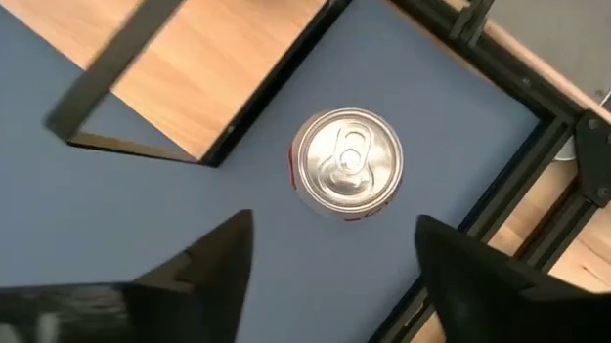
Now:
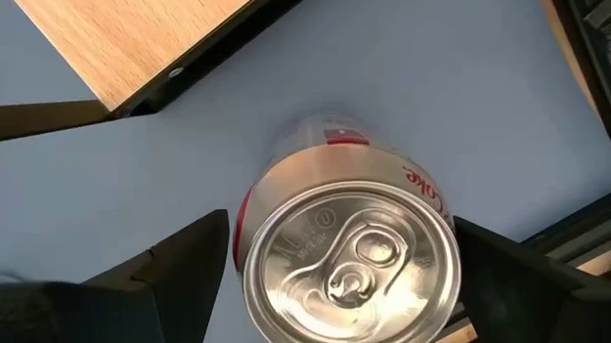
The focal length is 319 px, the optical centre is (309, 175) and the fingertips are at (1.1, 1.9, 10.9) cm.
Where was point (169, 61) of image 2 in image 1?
[228, 121]
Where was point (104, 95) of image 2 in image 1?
[193, 151]
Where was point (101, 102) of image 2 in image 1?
[190, 158]
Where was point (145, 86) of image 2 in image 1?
[216, 141]
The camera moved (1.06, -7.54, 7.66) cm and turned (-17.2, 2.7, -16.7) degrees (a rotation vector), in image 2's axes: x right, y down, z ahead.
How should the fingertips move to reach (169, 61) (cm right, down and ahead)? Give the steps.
Match in image 1: (228, 121)
Lens distortion: small
Without the rotation = (228, 121) rotated by (17.2, -2.7, 16.7) degrees = (238, -14)
Shift in y = -14 - 61 = -75 px
Pixels from centre = -14 - 175 = -189 px
Depth = (focal length * move down - pixels from centre * move ahead) / shift = (319 * (-7.54) - (-189) * 7.66) / (-75) = (-2405.26 - (-1447.74)) / (-75) = -957.52 / (-75) = 12.8 cm
Right of the camera = (x - centre x) * depth / focal length = (169 - 309) * 12.8 / 319 = -5.6 cm
Down from the camera = (y - centre y) * depth / focal length = (61 - 175) * 12.8 / 319 = -4.6 cm
From the fingertips = (right, down, depth) - fingertips = (-5.6, -4.6, 12.8) - (1.1, 1.9, 10.9) = (-6.7, -6.5, 1.9) cm
Between the fingers? no
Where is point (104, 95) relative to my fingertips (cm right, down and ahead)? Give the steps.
Match in image 1: (193, 151)
Lens distortion: small
Without the rotation = (193, 151) rotated by (17.2, -2.7, 16.7) degrees = (193, 10)
Shift in x = 193 - 104 = 89 px
Pixels from centre = 193 - 309 = -116 px
Depth = (focal length * move right - pixels from centre * move ahead) / shift = (319 * 1.06 - (-116) * 7.66) / 89 = (338.14 - (-888.56)) / 89 = 1226.7 / 89 = 13.8 cm
Right of the camera = (x - centre x) * depth / focal length = (104 - 309) * 13.8 / 319 = -8.9 cm
Down from the camera = (y - centre y) * depth / focal length = (95 - 175) * 13.8 / 319 = -3.5 cm
From the fingertips = (right, down, depth) - fingertips = (-8.9, -3.5, 13.8) - (1.1, 1.9, 10.9) = (-10.0, -5.4, 2.9) cm
Between the fingers? no
